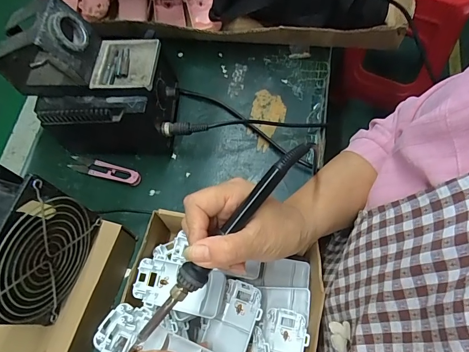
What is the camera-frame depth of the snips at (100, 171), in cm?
45.6
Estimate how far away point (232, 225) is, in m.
0.26
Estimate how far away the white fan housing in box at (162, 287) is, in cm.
34.4
